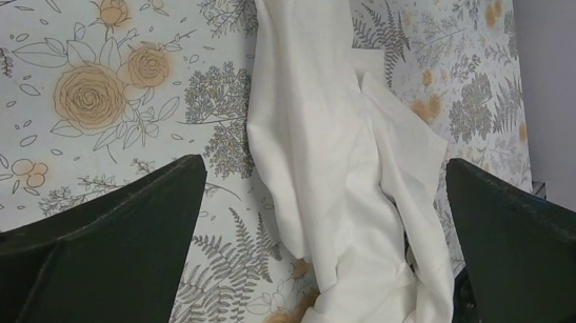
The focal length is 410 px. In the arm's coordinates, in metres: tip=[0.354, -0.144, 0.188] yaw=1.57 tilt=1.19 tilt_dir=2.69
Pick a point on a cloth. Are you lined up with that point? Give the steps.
Cloth: at (349, 163)
Going straight down, the gripper lands at: (133, 161)
Offset right in the picture ≈ 0.166 m
Offset up in the picture ≈ -0.002 m
Picture right, in the arm's axes = (cos(yaw), sin(yaw)) = (cos(1.57), sin(1.57)) = (0.001, 1.000)
Picture up, in the arm's axes = (-sin(yaw), cos(yaw)) = (-1.000, 0.001)
Move = offset right × picture right + offset up × picture up = 0.166 × (0.001, 1.000) + (-0.002) × (-1.000, 0.001) = (0.002, 0.166) m
New position = tip + move = (0.354, -0.144) + (0.002, 0.166) = (0.356, 0.022) m
Distance to move = √(0.002² + 0.166²) = 0.166 m
Lined up (within 0.02 m)? 0.166 ≥ 0.02, so no
